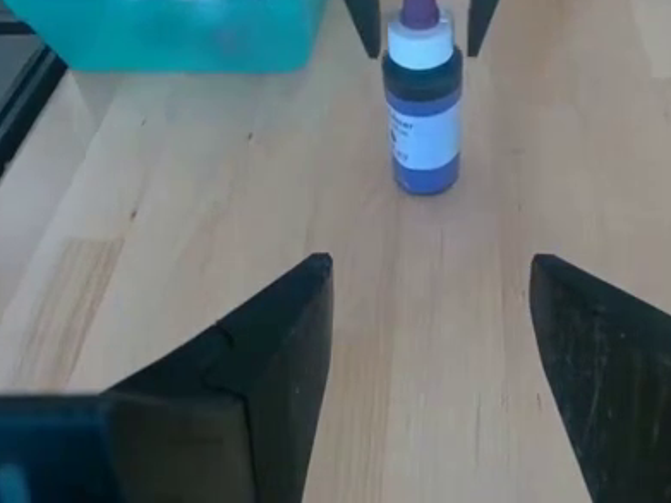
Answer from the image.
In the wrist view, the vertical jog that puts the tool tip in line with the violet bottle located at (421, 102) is 0.7 centimetres up.
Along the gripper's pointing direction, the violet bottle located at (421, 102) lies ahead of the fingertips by 14.2 centimetres.
